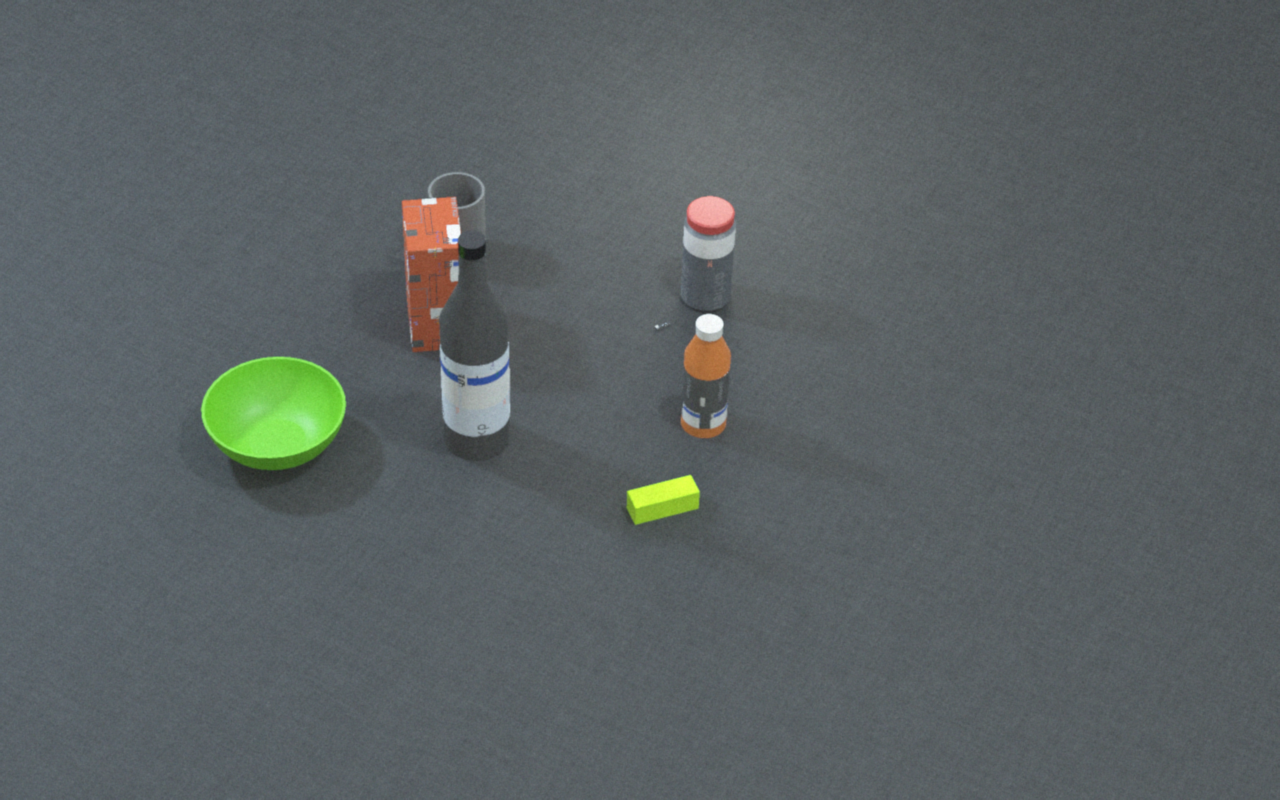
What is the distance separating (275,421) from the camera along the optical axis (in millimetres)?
2924

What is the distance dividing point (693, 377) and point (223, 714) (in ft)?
2.131

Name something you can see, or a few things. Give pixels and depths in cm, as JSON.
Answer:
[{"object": "block", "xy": [663, 499], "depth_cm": 282.0}, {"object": "jar", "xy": [708, 254], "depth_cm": 301.0}]

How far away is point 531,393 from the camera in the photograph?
2.973 metres

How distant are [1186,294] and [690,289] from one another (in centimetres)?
61.5

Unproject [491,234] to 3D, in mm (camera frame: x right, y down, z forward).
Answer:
(-185, -207, 3172)

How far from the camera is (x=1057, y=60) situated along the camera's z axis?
3.458 meters

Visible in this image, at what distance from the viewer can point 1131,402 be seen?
117.67 inches

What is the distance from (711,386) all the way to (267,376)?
20.23 inches

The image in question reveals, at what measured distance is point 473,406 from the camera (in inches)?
111.49

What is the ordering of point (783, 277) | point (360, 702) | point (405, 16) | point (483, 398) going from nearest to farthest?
point (360, 702), point (483, 398), point (783, 277), point (405, 16)

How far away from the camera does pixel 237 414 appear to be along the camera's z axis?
291.6 centimetres

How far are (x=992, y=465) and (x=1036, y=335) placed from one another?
23.2 cm

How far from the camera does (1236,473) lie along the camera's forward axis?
2911 millimetres

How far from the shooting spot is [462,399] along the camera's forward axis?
282.7 centimetres

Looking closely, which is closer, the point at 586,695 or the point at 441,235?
the point at 586,695

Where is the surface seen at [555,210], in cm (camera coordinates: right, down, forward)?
(-10.7, -23.9, 320.8)

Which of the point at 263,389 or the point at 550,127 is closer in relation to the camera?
the point at 263,389
